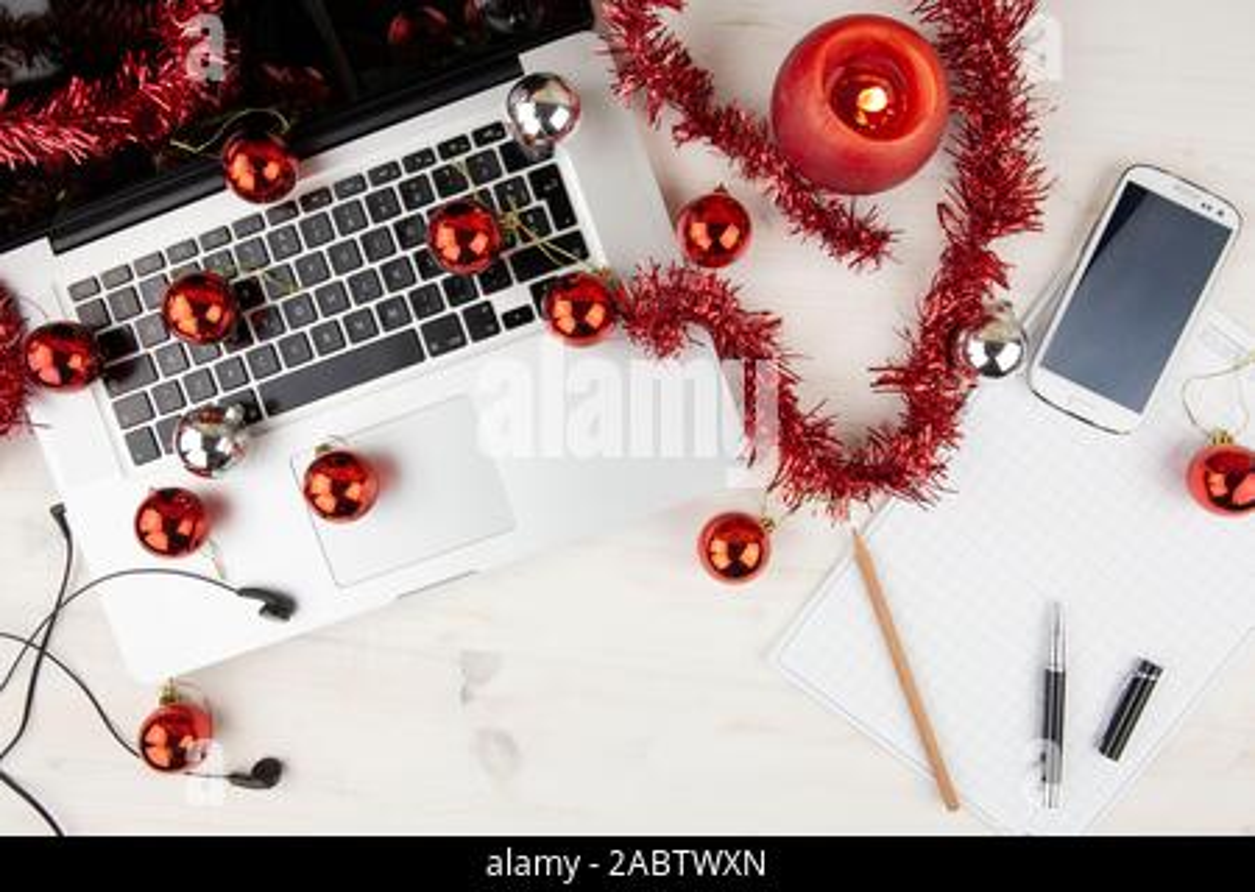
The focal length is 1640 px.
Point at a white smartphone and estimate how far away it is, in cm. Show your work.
Position in the image: (1133, 299)
Endpoints: (1075, 413), (1192, 185)
Size in pixels = sqrt((1192 - 1075)^2 + (413 - 185)^2) = 256 px
Actual size ≈ 14.1 cm
Depth = focal length * actual size / size in pixels = 1640 * 14.1 / 256 = 90.3 cm
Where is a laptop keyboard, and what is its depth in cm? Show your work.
Position in the image: (327, 291)
Endpoints: (110, 374), (567, 196)
Size in pixels = sqrt((567 - 110)^2 + (374 - 196)^2) = 490 px
Actual size ≈ 26.3 cm
Depth = focal length * actual size / size in pixels = 1640 * 26.3 / 490 = 88.0 cm
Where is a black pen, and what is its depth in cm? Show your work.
Position in the image: (1052, 714)
Endpoints: (1050, 806), (1058, 603)
Size in pixels = sqrt((1058 - 1050)^2 + (806 - 603)^2) = 203 px
Actual size ≈ 11.4 cm
Depth = focal length * actual size / size in pixels = 1640 * 11.4 / 203 = 92.1 cm
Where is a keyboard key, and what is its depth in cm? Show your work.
Position in the image: (341, 372)
Endpoints: (263, 402), (419, 344)
Size in pixels = sqrt((419 - 263)^2 + (402 - 344)^2) = 166 px
Actual size ≈ 9.0 cm
Depth = focal length * actual size / size in pixels = 1640 * 9.0 / 166 = 88.9 cm
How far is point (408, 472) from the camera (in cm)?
89.4
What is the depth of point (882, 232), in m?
0.892
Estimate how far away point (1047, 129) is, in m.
0.898
